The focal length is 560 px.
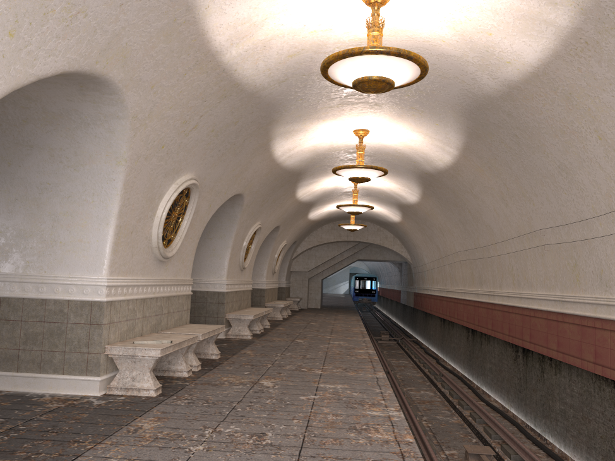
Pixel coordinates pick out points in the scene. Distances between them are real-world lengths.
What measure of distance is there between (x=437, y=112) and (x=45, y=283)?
5.71 metres

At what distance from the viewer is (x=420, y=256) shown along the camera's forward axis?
21.0 meters

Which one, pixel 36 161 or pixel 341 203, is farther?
pixel 341 203

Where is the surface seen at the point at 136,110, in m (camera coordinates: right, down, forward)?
(-1.61, -1.13, 5.29)

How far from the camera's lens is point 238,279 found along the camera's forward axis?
1326 cm

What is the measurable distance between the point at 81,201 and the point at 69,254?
23.3 inches

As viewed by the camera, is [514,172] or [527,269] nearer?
[514,172]

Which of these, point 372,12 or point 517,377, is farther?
point 517,377

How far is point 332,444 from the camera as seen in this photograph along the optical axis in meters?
4.38

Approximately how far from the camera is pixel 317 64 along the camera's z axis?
6885mm

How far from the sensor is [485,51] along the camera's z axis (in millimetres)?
5948

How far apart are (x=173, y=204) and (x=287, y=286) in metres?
17.4

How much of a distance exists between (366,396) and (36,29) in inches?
190

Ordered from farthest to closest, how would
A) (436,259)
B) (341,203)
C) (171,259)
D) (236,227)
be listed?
(341,203) > (436,259) > (236,227) > (171,259)

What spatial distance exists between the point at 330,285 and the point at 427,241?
44.1 meters

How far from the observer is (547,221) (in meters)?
8.02

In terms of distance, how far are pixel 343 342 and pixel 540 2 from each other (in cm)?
844

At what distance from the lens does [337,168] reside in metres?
9.78

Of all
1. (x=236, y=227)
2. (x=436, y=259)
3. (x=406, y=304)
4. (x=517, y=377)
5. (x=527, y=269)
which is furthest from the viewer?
(x=406, y=304)

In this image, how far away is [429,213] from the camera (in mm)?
15132

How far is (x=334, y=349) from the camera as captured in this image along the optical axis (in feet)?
34.8

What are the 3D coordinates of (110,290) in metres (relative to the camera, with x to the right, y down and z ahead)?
(-2.12, 0.64, 6.02)

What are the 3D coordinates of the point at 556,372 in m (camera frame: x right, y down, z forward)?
(3.69, 2.10, 8.28)
